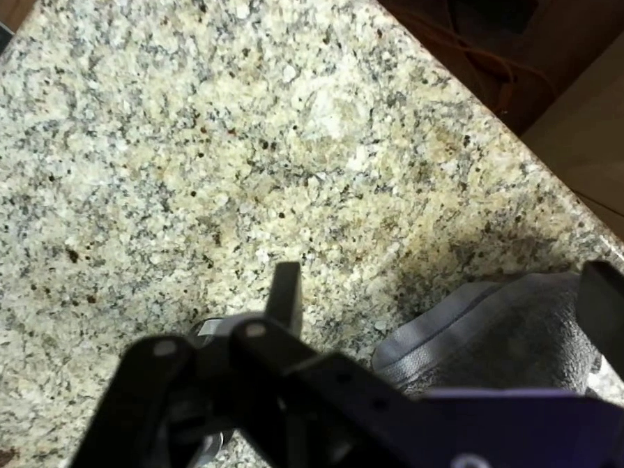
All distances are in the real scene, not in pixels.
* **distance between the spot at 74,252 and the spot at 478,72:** 103.5 centimeters
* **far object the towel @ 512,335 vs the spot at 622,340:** The towel @ 512,335
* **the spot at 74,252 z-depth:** 45.5 centimeters
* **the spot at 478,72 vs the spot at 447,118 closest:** The spot at 447,118
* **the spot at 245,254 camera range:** 44.7 centimeters
